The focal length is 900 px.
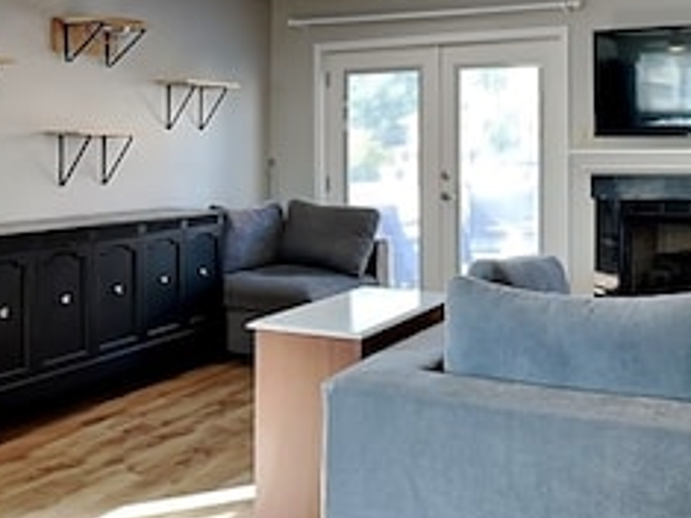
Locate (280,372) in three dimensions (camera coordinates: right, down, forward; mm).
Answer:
(-182, 332, 2720)

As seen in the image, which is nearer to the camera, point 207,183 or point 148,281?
point 148,281

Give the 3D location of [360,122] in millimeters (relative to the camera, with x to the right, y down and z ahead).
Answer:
(118, -949, 6216)

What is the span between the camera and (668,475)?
1829 mm

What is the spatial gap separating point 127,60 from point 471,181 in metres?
2.24

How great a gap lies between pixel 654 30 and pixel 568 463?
3.84 m

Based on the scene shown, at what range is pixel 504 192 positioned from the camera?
5.73 meters

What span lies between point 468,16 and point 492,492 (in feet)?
13.6

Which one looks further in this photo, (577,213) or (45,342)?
(577,213)

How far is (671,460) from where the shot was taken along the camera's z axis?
1.82 m

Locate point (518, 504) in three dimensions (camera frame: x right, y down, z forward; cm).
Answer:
(39, 54, 200)

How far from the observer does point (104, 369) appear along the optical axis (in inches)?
173

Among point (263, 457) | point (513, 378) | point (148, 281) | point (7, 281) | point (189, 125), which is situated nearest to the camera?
point (513, 378)

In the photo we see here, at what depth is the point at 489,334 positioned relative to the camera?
85.9 inches

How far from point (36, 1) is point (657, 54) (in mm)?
3366

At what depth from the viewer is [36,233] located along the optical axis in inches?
158

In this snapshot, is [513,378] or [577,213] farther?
[577,213]

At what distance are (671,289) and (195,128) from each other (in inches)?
122

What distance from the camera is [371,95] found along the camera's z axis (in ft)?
20.2

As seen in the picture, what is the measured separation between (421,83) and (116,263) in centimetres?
248

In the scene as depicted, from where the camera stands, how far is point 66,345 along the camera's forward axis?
4196mm

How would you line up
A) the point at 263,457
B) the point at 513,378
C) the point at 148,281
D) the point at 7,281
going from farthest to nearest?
1. the point at 148,281
2. the point at 7,281
3. the point at 263,457
4. the point at 513,378

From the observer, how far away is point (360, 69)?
613 centimetres
